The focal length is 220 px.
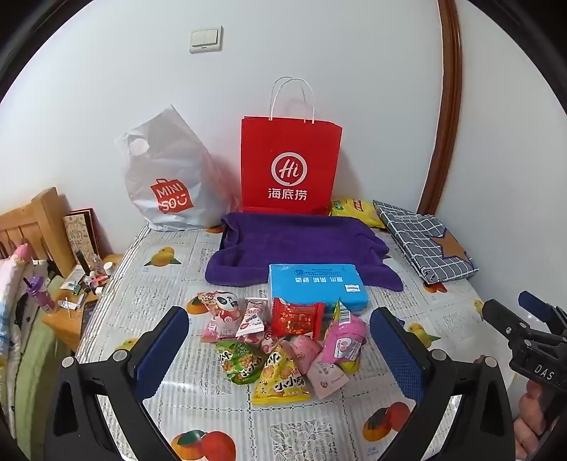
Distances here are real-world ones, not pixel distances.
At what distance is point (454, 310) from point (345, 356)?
31.8 centimetres

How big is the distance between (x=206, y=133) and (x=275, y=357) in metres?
0.562

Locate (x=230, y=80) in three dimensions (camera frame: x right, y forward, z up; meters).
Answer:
(-0.129, 0.442, 0.438)

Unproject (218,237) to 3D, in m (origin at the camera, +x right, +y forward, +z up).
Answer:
(-0.148, 0.510, 0.022)

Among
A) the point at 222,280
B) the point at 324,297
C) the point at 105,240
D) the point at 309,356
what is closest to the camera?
the point at 309,356

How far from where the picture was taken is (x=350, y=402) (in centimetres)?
22.7

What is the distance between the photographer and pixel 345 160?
24.06 inches

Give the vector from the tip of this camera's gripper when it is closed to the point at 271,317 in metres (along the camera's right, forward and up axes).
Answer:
(-0.011, 0.162, -0.064)

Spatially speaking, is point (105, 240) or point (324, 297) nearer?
point (324, 297)

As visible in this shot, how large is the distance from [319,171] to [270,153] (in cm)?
12.3

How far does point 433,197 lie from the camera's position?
0.660 metres

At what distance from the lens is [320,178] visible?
19.76 inches

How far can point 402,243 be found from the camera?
50.0 centimetres

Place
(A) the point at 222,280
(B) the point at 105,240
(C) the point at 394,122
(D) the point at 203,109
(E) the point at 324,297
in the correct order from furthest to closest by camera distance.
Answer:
1. (B) the point at 105,240
2. (C) the point at 394,122
3. (D) the point at 203,109
4. (A) the point at 222,280
5. (E) the point at 324,297

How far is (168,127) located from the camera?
340 mm

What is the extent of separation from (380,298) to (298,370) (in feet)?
0.744

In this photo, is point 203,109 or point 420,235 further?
point 420,235

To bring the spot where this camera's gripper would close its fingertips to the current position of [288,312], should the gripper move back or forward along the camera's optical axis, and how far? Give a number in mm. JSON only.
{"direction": "forward", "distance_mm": 155}

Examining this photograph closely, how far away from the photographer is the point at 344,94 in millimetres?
490

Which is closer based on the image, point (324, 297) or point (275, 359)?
point (275, 359)

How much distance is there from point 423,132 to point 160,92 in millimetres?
845

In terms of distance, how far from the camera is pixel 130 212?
2.010 feet

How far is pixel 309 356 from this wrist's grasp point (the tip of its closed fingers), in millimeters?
176

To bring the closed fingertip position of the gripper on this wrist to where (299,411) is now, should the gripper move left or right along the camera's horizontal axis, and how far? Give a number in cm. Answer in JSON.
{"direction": "right", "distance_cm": 2.6}

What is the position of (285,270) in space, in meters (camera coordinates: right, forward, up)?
(0.009, 0.349, -0.039)

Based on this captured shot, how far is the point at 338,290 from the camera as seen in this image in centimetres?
32.5

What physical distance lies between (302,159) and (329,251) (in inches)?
8.75
